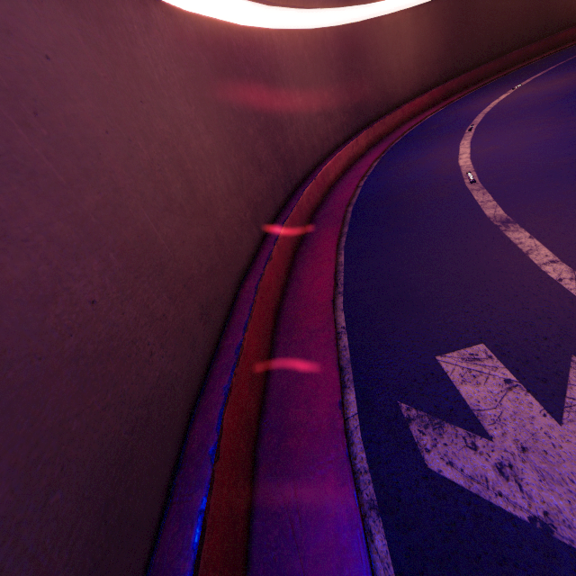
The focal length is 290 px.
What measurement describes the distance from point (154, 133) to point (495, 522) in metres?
8.03

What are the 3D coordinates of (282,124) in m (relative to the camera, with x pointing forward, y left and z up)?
(13.06, 0.27, 7.41)

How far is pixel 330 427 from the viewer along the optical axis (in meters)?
5.06

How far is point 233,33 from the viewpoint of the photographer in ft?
32.5

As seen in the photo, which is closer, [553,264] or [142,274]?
[142,274]

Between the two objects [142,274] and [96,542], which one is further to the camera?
[142,274]

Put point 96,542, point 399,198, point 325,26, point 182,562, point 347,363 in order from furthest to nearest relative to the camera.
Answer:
point 325,26 → point 399,198 → point 347,363 → point 182,562 → point 96,542

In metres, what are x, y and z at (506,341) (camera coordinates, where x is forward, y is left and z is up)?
(5.43, -4.11, -1.01)

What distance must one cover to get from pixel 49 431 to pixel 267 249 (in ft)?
23.6

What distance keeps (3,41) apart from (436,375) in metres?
7.61

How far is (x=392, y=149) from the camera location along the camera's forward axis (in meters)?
19.6

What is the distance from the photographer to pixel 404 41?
78.3ft

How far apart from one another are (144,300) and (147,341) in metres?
0.61

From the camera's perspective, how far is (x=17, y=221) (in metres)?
2.86

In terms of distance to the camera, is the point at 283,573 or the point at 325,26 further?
the point at 325,26

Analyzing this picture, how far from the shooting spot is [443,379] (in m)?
5.24

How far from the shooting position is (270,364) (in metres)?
6.82

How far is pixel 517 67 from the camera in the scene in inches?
1127

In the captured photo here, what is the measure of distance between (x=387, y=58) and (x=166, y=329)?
28.2 m

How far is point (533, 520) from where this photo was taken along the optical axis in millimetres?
3441

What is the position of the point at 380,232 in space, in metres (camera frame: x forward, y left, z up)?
(10.59, -3.39, 2.04)

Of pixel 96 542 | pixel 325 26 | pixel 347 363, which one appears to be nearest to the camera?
pixel 96 542

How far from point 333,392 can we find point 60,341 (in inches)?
175
